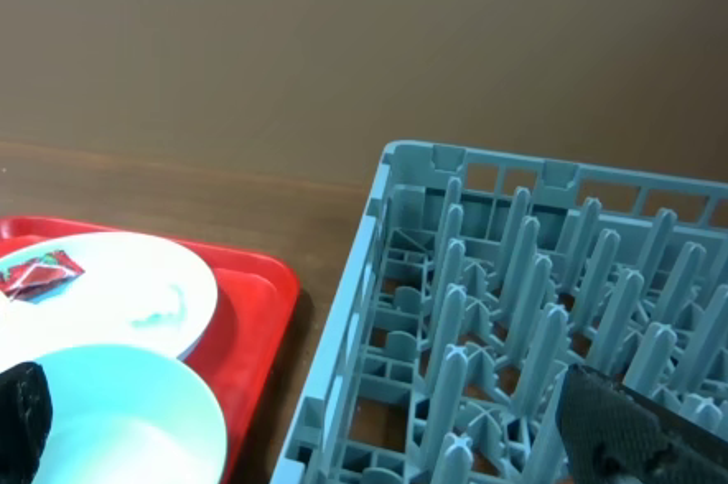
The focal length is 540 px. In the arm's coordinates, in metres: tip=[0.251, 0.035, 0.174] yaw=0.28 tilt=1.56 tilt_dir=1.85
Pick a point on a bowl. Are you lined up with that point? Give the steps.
Bowl: at (135, 440)
Going straight down, the gripper lands: below the image
Error right in the image ≈ -0.080 m
Error up in the image ≈ 0.128 m
Image right, in the arm's axes = (cos(yaw), sin(yaw)) = (cos(0.28), sin(0.28)) = (0.961, 0.276)
Image up, in the arm's axes = (-sin(yaw), cos(yaw)) = (-0.276, 0.961)
Move = error right · image right + error up · image up = -0.080 · (0.961, 0.276) + 0.128 · (-0.276, 0.961) = (-0.112, 0.101) m
Target = tip + move = (0.251, 0.035) + (-0.112, 0.101) = (0.139, 0.136) m
Length of the move = √((-0.112)² + 0.101²) = 0.151 m
Lined up (within 0.02 m)? 0.151 ≥ 0.02, so no
